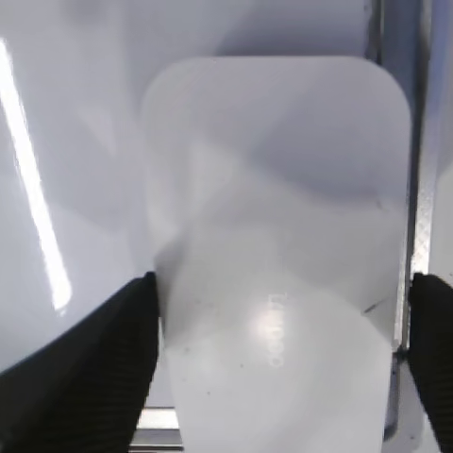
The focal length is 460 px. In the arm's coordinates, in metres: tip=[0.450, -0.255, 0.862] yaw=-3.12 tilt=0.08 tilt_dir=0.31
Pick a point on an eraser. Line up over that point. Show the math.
Eraser: pixel (276, 227)
Where the gripper would land: (282, 306)
Error right in the image ≈ -0.003 m
Error up in the image ≈ 0.021 m
Image right, in the arm's axes = (cos(yaw), sin(yaw)) = (cos(-3.12), sin(-3.12)) = (-1.000, -0.022)
Image up, in the arm's axes = (-sin(yaw), cos(yaw)) = (0.022, -1.000)
Move = error right × image right + error up × image up = -0.003 × (-1.000, -0.022) + 0.021 × (0.022, -1.000) = (0.003, -0.021) m
New position = tip + move = (0.450, -0.255) + (0.003, -0.021) = (0.453, -0.276) m
Length of the move = √(0.003² + (-0.021)²) = 0.021 m
Lined up before moving (within 0.02 m)? 0.021 ≥ 0.02, so no
